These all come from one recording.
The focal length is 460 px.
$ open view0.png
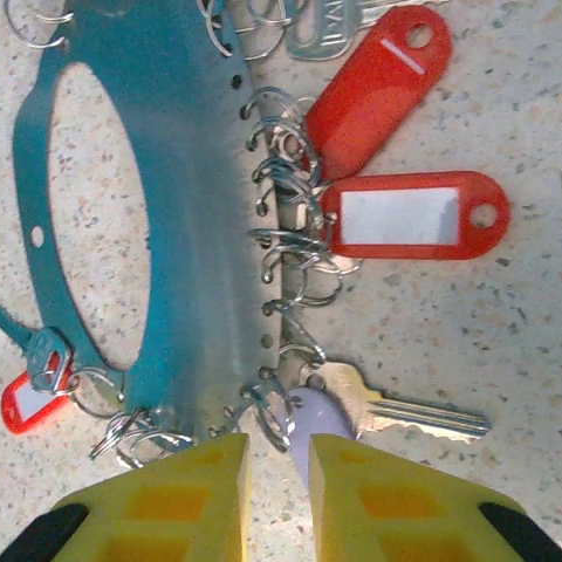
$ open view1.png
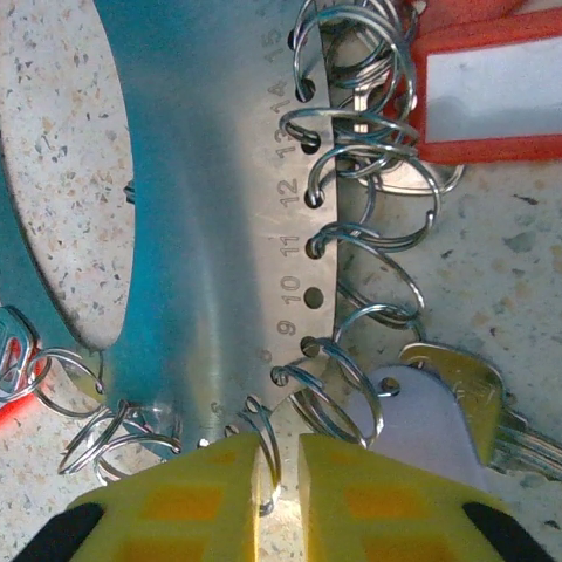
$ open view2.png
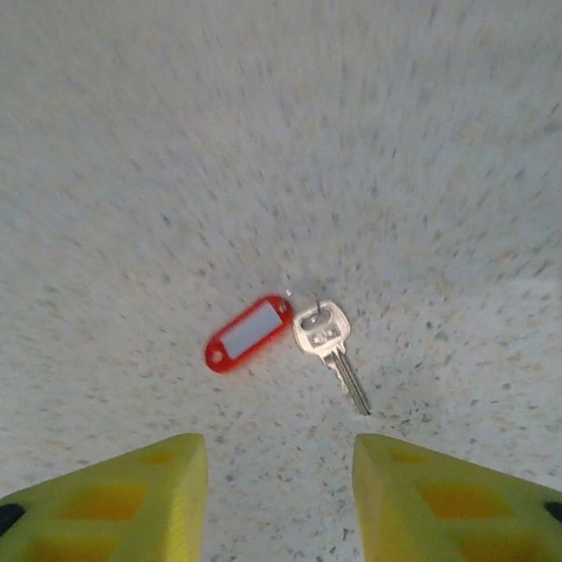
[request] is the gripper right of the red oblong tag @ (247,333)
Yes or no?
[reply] Yes
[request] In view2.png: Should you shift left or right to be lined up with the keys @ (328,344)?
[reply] Right
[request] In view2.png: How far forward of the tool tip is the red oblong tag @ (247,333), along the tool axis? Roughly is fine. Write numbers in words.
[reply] Five inches
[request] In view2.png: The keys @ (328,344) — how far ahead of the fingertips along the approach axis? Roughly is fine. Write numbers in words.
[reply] Four inches
